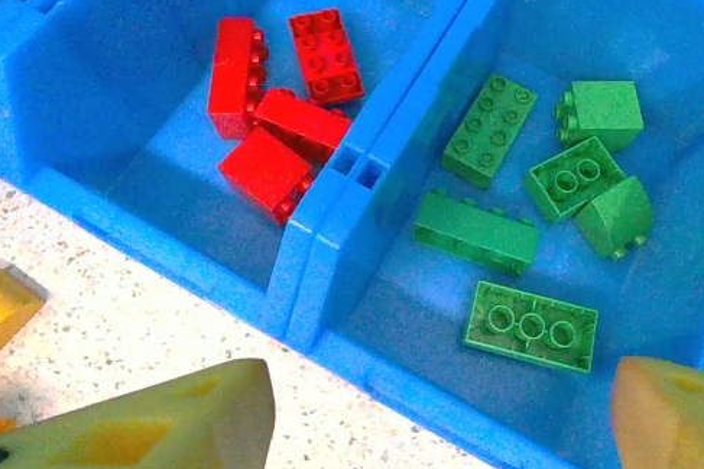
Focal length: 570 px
If this photo were flipped vertically, top to bottom, would the yellow lego at column 3, row 304 be on the left or right side of the dark green lego at column 498, row 242?
Left

If this picture were rotated 180 degrees, would the dark green lego at column 498, row 242 end up to the left or right of the yellow lego at column 3, row 304?
Left

